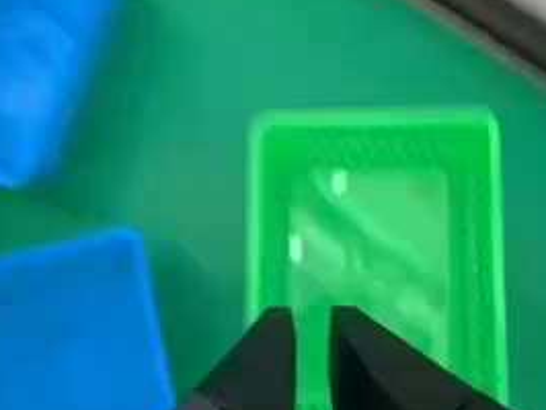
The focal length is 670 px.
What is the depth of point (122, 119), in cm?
38.2
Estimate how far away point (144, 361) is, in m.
0.360
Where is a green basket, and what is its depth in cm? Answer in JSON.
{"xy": [376, 236], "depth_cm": 35.5}
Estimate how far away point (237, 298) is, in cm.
36.0
